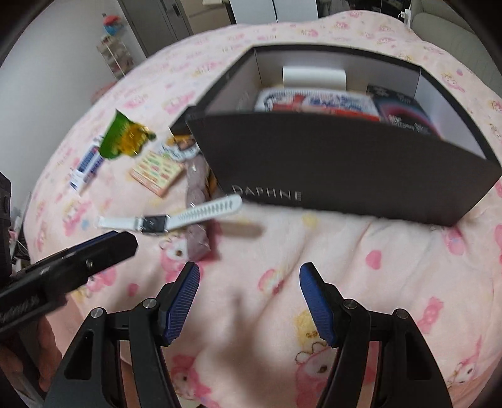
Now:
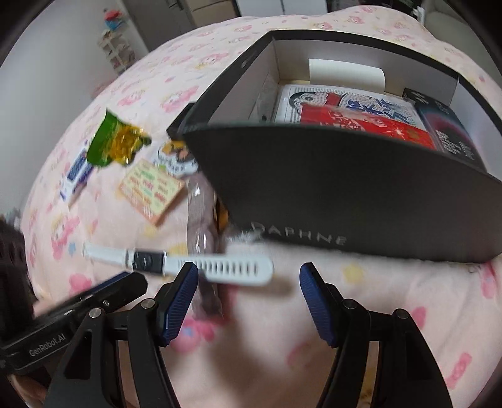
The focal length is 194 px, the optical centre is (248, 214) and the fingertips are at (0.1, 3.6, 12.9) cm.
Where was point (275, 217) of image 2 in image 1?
[252, 181]
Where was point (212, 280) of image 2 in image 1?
[199, 220]
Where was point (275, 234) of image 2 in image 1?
[250, 195]
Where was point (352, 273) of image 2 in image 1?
[309, 221]
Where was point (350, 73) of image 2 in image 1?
[316, 77]
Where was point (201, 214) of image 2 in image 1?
[197, 182]
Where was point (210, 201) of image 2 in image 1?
[204, 174]
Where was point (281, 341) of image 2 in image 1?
[254, 271]
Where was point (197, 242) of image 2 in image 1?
[193, 201]
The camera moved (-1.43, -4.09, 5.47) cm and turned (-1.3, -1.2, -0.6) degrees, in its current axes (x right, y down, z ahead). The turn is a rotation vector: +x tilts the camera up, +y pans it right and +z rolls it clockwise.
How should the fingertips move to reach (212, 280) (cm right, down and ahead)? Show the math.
Match in image 1: (199, 220)
Lens distortion: small
Corrected for the turn = (199, 220) rotated by (1.3, 1.2, 0.6) degrees = (203, 215)
Shift in y = 215 - 280 = -65 px
Pixels from centre = 215 - 214 = 1 px
Depth = (focal length * move down - pixels from centre * move ahead) / shift = (194 * (-4.09) - 1 * 5.47) / (-65) = (-793.46 - 5.47) / (-65) = -798.93 / (-65) = 12.3 cm
Right of the camera ≈ -2.4 cm
Down from the camera ≈ 4.4 cm
Offset = (right, down, depth) - fingertips = (-2.4, 4.4, 12.3) - (0.1, 3.6, 12.9) = (-2.5, 0.8, -0.6) cm
Is that point where the fingertips would close? maybe
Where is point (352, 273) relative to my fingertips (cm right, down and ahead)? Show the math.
Match in image 1: (309, 221)
Lens distortion: too large to triangulate
Depth ≈ 12.1 cm
Right of the camera ≈ 7.5 cm
Down from the camera ≈ 4.2 cm
Offset = (right, down, depth) - fingertips = (7.5, 4.2, 12.1) - (0.1, 3.6, 12.9) = (7.4, 0.6, -0.8) cm
Is that point where the fingertips would close? no
